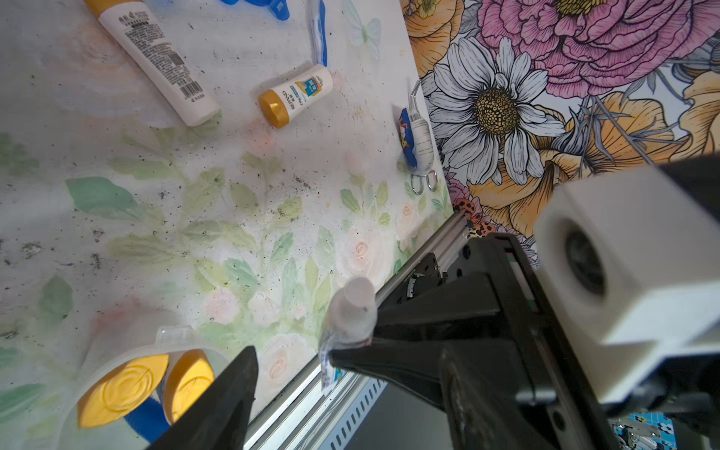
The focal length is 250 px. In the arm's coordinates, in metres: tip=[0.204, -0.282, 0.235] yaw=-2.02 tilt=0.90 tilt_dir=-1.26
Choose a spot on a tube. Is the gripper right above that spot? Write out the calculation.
Tube: pixel (128, 21)
Where the gripper would land: (205, 287)
Error right in the picture ≈ -0.075 m
Error up in the picture ≈ 0.225 m
Picture right, in the arm's axes = (cos(yaw), sin(yaw)) = (cos(-2.02), sin(-2.02)) = (-0.434, -0.901)
Picture up, in the arm's axes = (-sin(yaw), cos(yaw)) = (0.901, -0.434)
Move = error right · picture right + error up · picture up = -0.075 · (-0.434, -0.901) + 0.225 · (0.901, -0.434) = (0.235, -0.030) m
New position = tip + move = (0.204, -0.282) + (0.235, -0.030) = (0.439, -0.312) m
Length of the move = √(0.235² + (-0.030)²) = 0.237 m
Lined up (within 0.02 m)? 0.237 ≥ 0.02, so no
